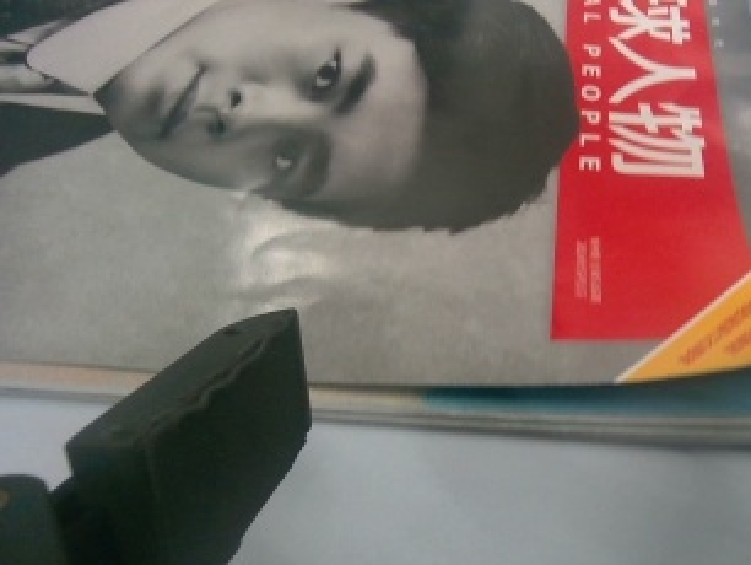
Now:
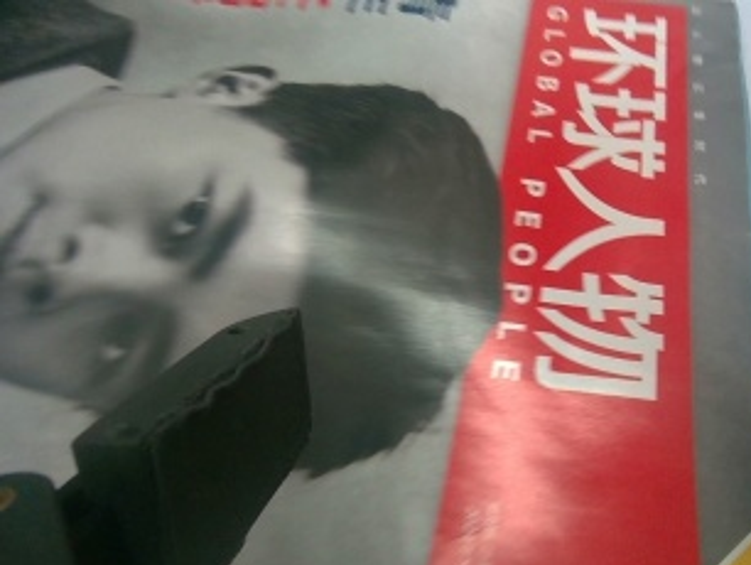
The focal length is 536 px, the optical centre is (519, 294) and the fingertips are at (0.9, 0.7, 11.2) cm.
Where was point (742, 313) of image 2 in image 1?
out of view
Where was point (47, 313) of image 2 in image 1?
[226, 139]
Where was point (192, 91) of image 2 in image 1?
out of view
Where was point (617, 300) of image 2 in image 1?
[666, 119]
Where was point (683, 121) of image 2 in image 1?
[701, 6]
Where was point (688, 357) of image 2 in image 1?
[724, 150]
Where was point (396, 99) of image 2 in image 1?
out of view
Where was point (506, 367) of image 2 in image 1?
[590, 161]
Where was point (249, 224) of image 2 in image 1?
[374, 78]
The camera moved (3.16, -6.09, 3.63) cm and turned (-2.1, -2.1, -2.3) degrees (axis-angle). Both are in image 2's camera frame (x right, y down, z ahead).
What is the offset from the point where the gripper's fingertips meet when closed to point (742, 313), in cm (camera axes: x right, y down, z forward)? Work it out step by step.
Match in image 1: out of view, so can't triangulate
Depth ≈ 12.6 cm
Right of the camera = (x − centre x) × depth / focal length = (742 − 519) × 12.6 / 536 = 5.2 cm
Down from the camera = (y − centre y) × depth / focal length = (313 − 294) × 12.6 / 536 = 0.4 cm
From the fingertips = (right, down, depth) − fingertips = (5.2, 0.4, 12.6) − (0.9, 0.7, 11.2) = (4.3, -0.3, 1.4) cm
Between the fingers? maybe
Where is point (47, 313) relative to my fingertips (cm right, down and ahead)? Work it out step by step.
Match in image 1: (226, 139)
Lens distortion: small
Without the rotation = (226, 139) rotated by (2.1, 2.1, 2.3) degrees = (255, 109)
Shift in x = 255 − 47 = 208 px
Pixels from centre = 255 − 519 = -264 px
Depth = (focal length × move right − pixels from centre × move ahead) / shift = (536 × 3.16 − (-264) × 3.63) / 208 = (1693.76 − (-958.32)) / 208 = 2652.08 / 208 = 12.8 cm
Right of the camera = (x − centre x) × depth / focal length = (47 − 519) × 12.8 / 536 = -11.3 cm
Down from the camera = (y − centre y) × depth / focal length = (313 − 294) × 12.8 / 536 = 0.5 cm
From the fingertips = (right, down, depth) − fingertips = (-11.3, 0.5, 12.8) − (0.9, 0.7, 11.2) = (-12.2, -0.2, 1.6) cm
Between the fingers? no
